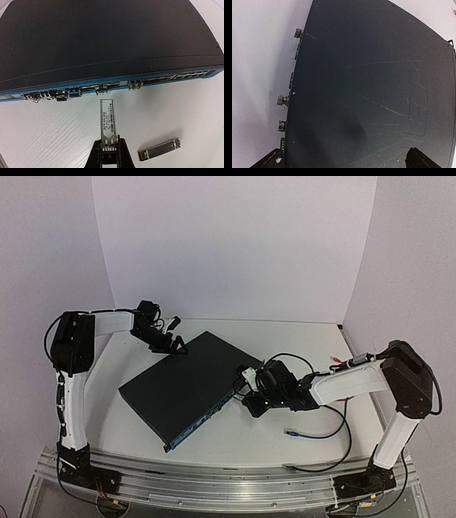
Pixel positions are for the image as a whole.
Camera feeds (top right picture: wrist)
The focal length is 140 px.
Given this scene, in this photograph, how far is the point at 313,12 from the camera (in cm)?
12.1

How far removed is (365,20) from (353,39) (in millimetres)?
31

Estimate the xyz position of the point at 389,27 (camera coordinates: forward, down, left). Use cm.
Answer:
(15.8, -6.8, -5.4)

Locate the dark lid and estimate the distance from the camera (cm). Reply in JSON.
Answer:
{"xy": [375, 92], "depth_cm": 13.6}

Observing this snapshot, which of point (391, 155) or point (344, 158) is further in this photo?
point (391, 155)

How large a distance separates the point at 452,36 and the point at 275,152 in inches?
19.71

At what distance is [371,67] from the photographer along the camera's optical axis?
13.8 cm

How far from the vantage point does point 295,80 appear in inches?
4.24

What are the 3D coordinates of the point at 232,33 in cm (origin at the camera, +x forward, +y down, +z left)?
(12.4, -5.8, 12.8)

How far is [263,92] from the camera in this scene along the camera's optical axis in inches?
5.25

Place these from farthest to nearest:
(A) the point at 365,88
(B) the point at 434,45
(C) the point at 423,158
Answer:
(B) the point at 434,45 → (A) the point at 365,88 → (C) the point at 423,158

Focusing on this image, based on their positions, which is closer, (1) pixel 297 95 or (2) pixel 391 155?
(1) pixel 297 95

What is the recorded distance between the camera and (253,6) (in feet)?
0.445

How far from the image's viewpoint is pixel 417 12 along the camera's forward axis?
26.9cm

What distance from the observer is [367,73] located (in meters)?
0.135

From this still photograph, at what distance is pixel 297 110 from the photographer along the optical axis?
4.14 inches

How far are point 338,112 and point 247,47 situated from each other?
0.120 m

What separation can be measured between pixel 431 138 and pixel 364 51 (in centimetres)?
15.4
